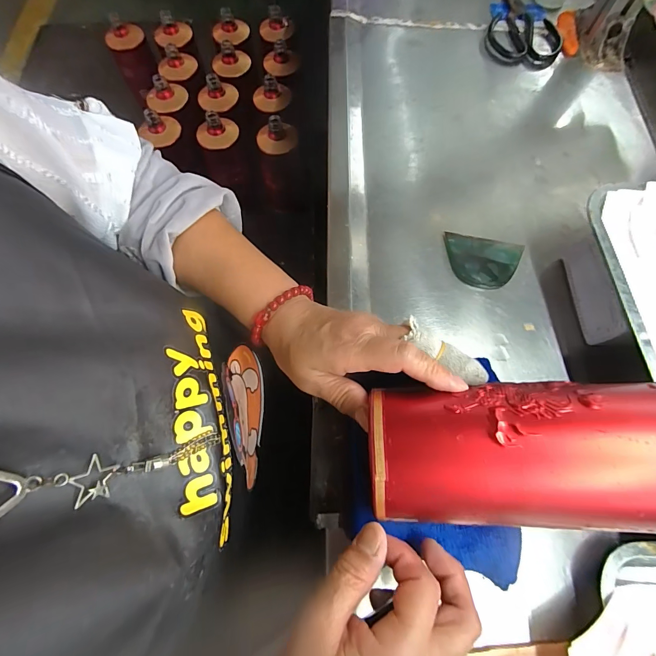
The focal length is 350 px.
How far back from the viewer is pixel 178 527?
0.580ft

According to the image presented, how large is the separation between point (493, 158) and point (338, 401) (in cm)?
62.4

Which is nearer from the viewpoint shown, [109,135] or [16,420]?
[16,420]

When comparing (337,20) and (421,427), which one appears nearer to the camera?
(421,427)

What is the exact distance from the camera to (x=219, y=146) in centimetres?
67.0

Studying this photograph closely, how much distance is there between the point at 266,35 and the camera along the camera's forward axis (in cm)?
76.9

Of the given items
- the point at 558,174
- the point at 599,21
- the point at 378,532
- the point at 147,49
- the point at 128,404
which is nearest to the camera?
the point at 128,404

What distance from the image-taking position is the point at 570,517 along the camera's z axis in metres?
0.198

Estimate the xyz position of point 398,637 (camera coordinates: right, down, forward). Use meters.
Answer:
(0.035, 0.152, 0.172)

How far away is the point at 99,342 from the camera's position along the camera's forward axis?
167mm

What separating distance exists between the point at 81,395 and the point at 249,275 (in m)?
0.155

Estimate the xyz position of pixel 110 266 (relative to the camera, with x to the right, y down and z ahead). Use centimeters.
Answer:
(-13.1, -3.7, 21.1)

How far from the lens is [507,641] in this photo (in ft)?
0.882

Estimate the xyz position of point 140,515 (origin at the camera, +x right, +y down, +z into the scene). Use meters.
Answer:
(-0.090, 0.091, 0.170)

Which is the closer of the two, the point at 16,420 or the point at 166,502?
the point at 16,420

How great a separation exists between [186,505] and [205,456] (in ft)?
0.088

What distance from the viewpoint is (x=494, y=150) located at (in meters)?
0.645

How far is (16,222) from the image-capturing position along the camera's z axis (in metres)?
0.163

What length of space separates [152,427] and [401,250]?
68.9 centimetres

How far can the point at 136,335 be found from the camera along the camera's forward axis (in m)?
0.188

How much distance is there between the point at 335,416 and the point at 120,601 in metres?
0.188

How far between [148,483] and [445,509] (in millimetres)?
166

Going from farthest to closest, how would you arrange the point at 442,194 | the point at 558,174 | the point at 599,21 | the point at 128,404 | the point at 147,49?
the point at 147,49 > the point at 442,194 > the point at 558,174 > the point at 599,21 > the point at 128,404
